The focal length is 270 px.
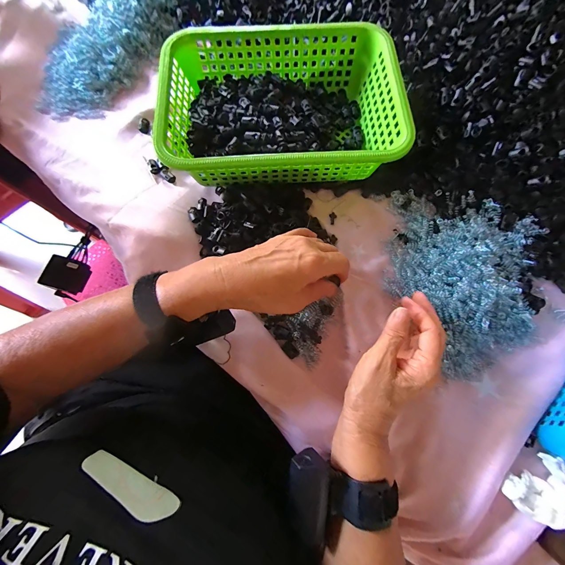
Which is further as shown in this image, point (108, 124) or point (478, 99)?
point (108, 124)

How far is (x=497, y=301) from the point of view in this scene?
12.59 inches

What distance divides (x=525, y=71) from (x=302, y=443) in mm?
501

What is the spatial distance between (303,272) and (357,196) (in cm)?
20.5

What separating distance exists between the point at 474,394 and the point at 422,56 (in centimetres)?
42.6

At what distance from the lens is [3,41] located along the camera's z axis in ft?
1.500

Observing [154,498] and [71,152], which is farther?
[71,152]

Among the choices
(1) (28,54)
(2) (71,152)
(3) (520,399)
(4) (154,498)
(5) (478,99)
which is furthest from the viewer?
(1) (28,54)

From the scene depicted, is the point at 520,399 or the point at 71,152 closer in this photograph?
the point at 520,399

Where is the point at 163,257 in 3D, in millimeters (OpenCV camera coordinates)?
(-149, -31, 340)

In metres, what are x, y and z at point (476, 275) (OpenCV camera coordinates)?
(0.231, -0.009, 0.323)

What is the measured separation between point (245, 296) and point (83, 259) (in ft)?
2.136

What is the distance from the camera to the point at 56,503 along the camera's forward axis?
0.179 m

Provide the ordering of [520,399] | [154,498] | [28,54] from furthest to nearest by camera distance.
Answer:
[28,54] → [520,399] → [154,498]

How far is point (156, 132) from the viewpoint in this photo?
0.307 metres

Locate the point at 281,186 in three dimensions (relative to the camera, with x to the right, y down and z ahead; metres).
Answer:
(-0.002, -0.133, 0.373)

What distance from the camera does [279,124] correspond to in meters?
0.358

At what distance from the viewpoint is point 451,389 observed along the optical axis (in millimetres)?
315

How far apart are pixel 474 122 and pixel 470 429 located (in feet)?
1.220

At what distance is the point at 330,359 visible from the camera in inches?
12.64

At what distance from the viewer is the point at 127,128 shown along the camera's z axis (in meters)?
0.413

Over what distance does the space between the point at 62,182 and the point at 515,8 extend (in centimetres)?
61.9

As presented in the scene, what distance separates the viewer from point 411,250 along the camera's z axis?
356 mm
